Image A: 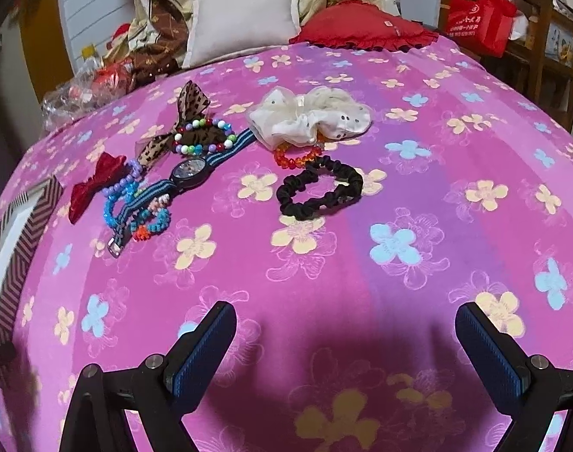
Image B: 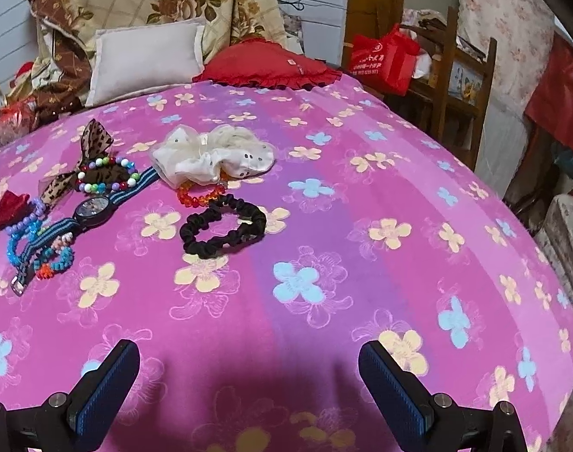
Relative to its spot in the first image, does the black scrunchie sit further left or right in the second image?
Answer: left
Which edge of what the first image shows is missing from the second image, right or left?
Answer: left
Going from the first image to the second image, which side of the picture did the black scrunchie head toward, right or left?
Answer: left
